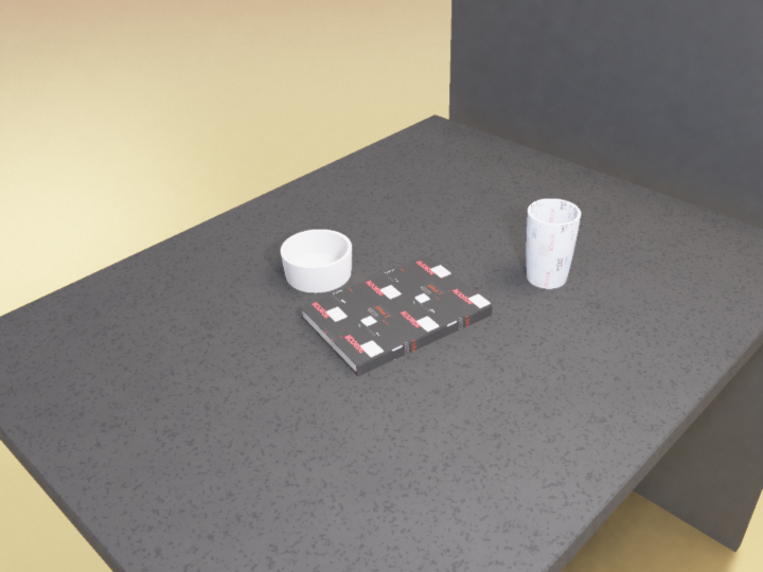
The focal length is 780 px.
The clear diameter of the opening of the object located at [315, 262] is 7.7 cm.
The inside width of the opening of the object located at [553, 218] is 5.4 cm.
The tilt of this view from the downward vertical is 54 deg.
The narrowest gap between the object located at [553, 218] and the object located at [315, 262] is 20.7 cm.
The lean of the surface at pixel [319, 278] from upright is 4 deg.
